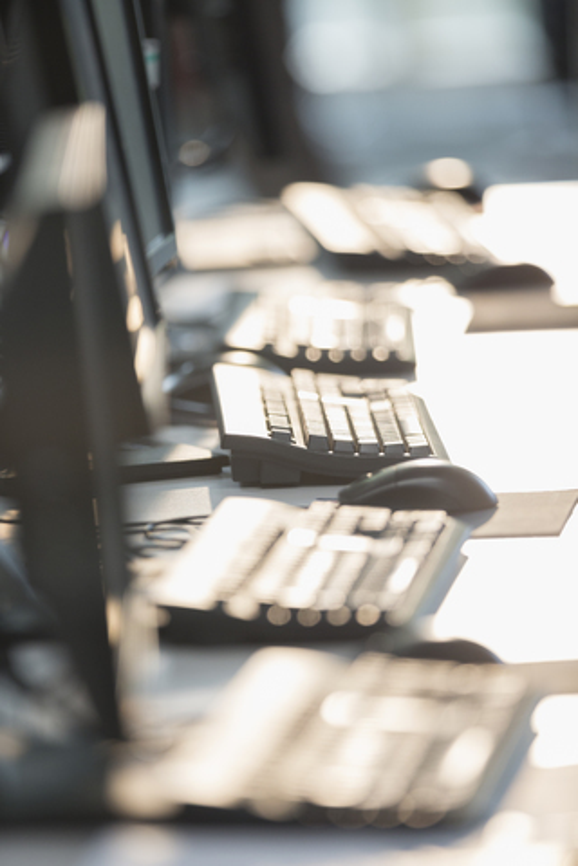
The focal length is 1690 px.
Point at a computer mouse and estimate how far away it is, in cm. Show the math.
Pixel: (421, 488)
Edges: (344, 488), (495, 495)
Size in pixels = sqrt((495 - 344)^2 + (495 - 488)^2) = 151 px
Real size ≈ 10.1 cm
Distance = focal length * real size / size in pixels = 1690 * 10.1 / 151 = 113.0 cm
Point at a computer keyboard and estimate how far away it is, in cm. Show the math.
Pixel: (356, 738)
Edges: (161, 764), (530, 731)
Size in pixels = sqrt((530 - 161)^2 + (764 - 731)^2) = 370 px
Real size ≈ 18.0 cm
Distance = focal length * real size / size in pixels = 1690 * 18.0 / 370 = 82.2 cm
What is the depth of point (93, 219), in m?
0.776
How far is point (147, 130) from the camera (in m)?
1.405
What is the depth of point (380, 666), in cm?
87.9
